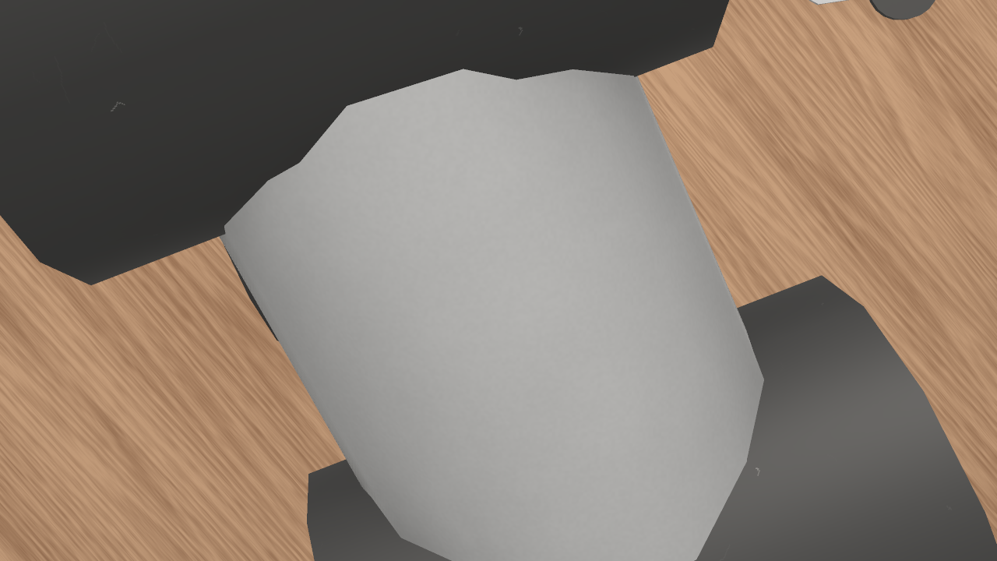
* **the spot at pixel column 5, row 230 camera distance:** 20.7 inches.
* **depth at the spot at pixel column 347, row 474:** 9.5 inches.
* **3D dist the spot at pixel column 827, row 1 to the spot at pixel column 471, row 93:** 15.1 inches.
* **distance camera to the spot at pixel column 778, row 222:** 21.2 inches.
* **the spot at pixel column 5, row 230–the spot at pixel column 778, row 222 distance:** 11.7 inches.
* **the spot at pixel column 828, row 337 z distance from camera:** 8.9 inches.
